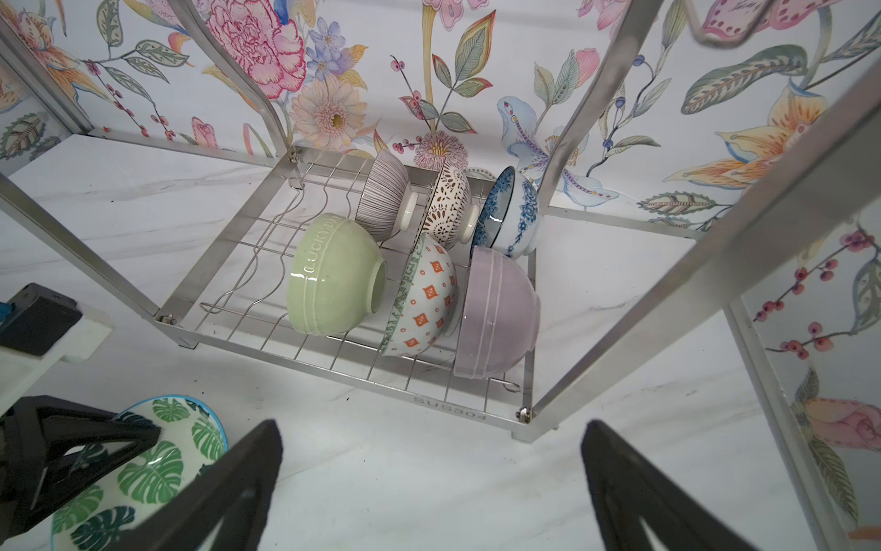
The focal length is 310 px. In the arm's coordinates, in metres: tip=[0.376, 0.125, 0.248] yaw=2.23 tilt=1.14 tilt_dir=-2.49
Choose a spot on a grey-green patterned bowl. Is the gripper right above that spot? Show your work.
Grey-green patterned bowl: pixel (96, 519)
Going straight down, the gripper lands at: (421, 496)
Error right in the image ≈ -0.248 m
Error up in the image ≈ -0.015 m
Image right, in the arm's axes = (cos(yaw), sin(yaw)) = (cos(2.23), sin(2.23)) = (-0.612, 0.790)
Image up, in the arm's axes = (-sin(yaw), cos(yaw)) = (-0.790, -0.612)
Move = error right × image right + error up × image up = -0.248 × (-0.612, 0.790) + (-0.015) × (-0.790, -0.612) = (0.164, -0.187) m
Target = tip + move = (0.376, 0.125) + (0.164, -0.187) = (0.540, -0.062) m
Length of the move = √(0.164² + (-0.187)²) = 0.249 m
Lined up (within 0.02 m)? 0.249 ≥ 0.02, so no
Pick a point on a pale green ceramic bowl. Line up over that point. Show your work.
Pale green ceramic bowl: pixel (337, 270)
Going straight down, the gripper lands at: (421, 496)
Error right in the image ≈ -0.073 m
Error up in the image ≈ 0.141 m
Image right, in the arm's axes = (cos(yaw), sin(yaw)) = (cos(2.23), sin(2.23)) = (-0.612, 0.790)
Image up, in the arm's axes = (-sin(yaw), cos(yaw)) = (-0.790, -0.612)
Move = error right × image right + error up × image up = -0.073 × (-0.612, 0.790) + 0.141 × (-0.790, -0.612) = (-0.067, -0.144) m
Target = tip + move = (0.376, 0.125) + (-0.067, -0.144) = (0.309, -0.019) m
Length of the move = √((-0.067)² + (-0.144)²) = 0.159 m
Lined up before the move (within 0.02 m)? 0.159 ≥ 0.02, so no
